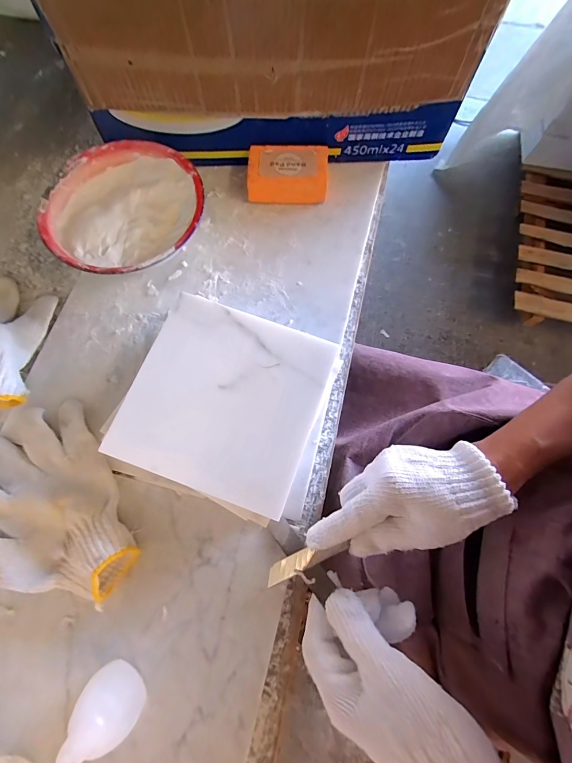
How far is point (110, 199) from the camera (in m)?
0.348
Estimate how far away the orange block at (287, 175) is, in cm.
40.6
